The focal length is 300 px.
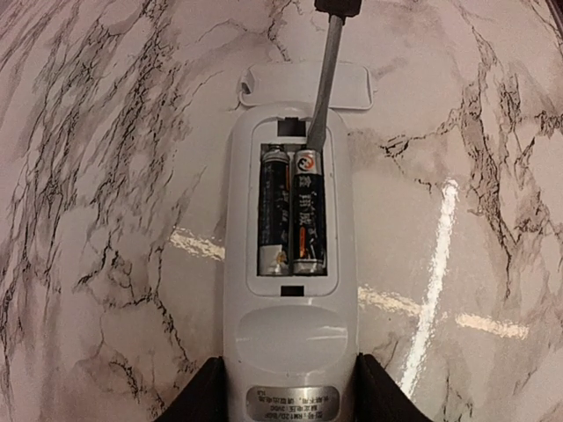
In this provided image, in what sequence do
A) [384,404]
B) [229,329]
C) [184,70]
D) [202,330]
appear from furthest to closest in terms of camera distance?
[184,70], [202,330], [229,329], [384,404]

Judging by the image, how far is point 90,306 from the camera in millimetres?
113

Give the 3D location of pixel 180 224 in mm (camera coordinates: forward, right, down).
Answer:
(118, -44, 3)

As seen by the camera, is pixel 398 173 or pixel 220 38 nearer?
pixel 398 173

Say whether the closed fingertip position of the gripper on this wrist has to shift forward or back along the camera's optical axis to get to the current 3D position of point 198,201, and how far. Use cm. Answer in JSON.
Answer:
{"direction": "forward", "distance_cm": 2.6}

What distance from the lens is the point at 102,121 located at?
0.452ft

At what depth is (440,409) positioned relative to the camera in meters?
0.09

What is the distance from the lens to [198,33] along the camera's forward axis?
14.7 cm

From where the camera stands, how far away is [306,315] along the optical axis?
0.08 meters

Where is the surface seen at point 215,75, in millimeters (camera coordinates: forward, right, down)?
(136, -36, -72)

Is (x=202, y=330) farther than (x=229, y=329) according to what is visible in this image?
Yes

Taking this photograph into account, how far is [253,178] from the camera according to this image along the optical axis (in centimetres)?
9.5

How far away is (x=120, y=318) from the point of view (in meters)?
0.11

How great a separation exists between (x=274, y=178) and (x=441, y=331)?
3.33 inches

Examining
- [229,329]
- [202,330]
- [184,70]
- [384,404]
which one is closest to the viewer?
[384,404]

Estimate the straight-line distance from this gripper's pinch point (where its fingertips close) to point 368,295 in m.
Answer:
0.04

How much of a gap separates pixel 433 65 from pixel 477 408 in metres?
0.16

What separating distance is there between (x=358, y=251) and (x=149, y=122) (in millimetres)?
115

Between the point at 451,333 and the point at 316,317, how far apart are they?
5.9 centimetres

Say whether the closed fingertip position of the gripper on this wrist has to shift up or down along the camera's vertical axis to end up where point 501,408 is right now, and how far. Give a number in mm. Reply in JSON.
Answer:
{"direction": "down", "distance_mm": 28}

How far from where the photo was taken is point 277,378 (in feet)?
0.25

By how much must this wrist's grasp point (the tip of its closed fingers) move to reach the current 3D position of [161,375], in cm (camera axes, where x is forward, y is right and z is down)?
(1.0, -5.3, 1.2)

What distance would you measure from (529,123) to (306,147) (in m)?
0.12

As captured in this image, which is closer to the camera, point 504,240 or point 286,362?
point 286,362

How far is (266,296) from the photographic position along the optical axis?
8.5 cm

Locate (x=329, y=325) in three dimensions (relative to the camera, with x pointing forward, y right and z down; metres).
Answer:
(0.083, 0.013, 0.032)

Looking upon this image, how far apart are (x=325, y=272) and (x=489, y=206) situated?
81 mm
